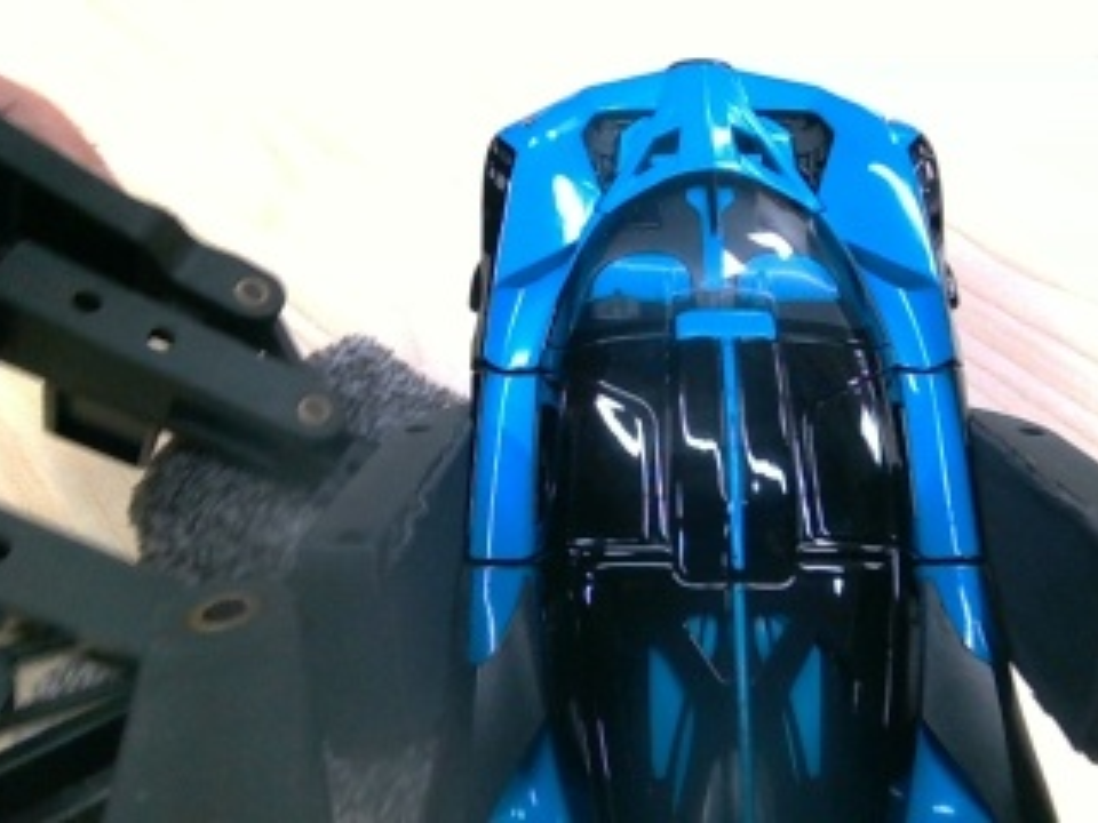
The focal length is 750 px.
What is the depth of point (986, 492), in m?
0.083
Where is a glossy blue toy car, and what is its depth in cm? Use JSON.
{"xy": [725, 522], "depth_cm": 7.8}
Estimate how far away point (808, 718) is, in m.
0.075
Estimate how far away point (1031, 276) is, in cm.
20.1
